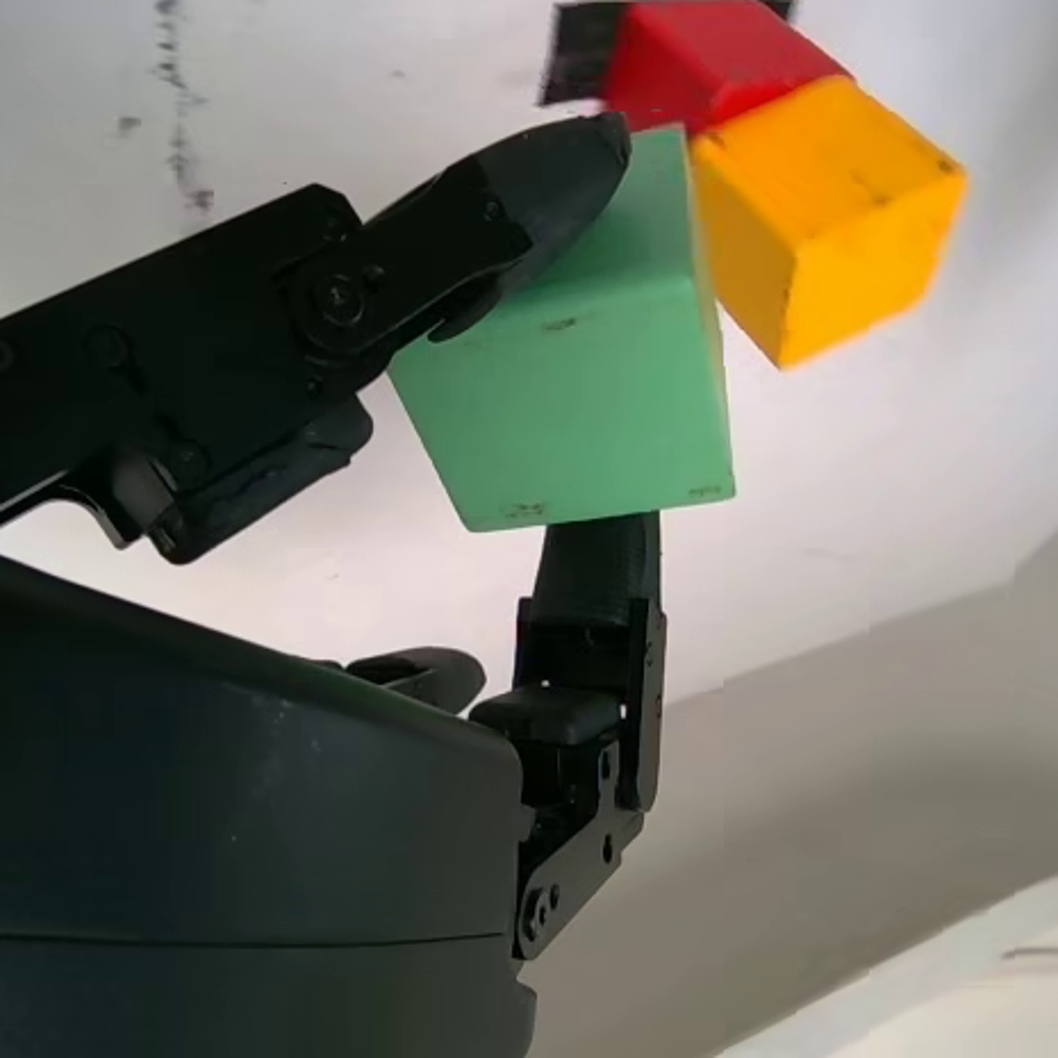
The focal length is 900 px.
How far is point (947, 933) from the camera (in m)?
0.742
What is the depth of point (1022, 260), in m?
0.441
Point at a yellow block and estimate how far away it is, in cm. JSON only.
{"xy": [829, 203], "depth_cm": 21.2}
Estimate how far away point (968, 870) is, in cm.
98.8
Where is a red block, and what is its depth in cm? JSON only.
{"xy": [697, 62], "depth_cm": 23.2}
